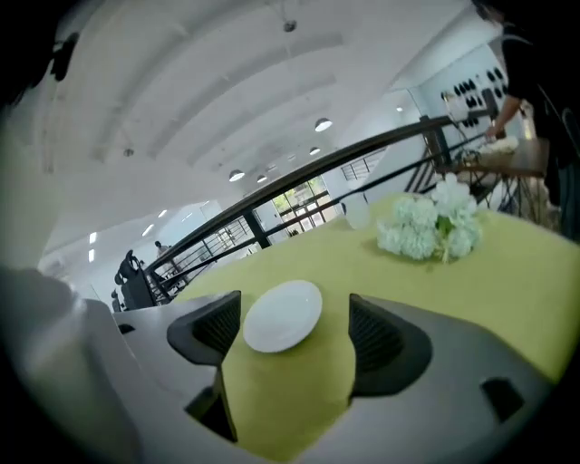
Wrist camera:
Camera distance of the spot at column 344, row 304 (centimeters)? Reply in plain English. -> The estimated depth of the spot at column 344, row 304 from the camera is 18.3 cm.
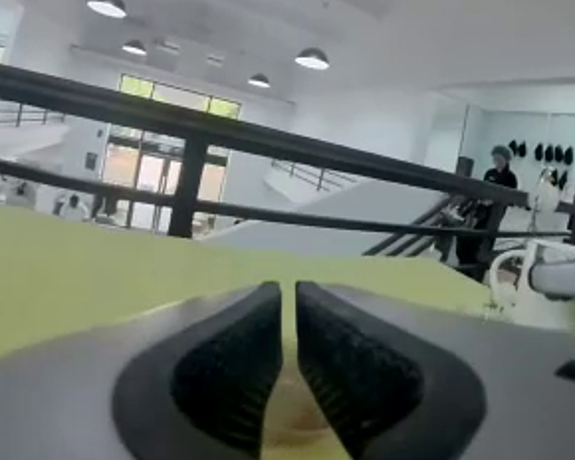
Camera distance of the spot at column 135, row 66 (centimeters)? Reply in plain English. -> The estimated depth of the spot at column 135, row 66 from the camera is 504.3 cm.
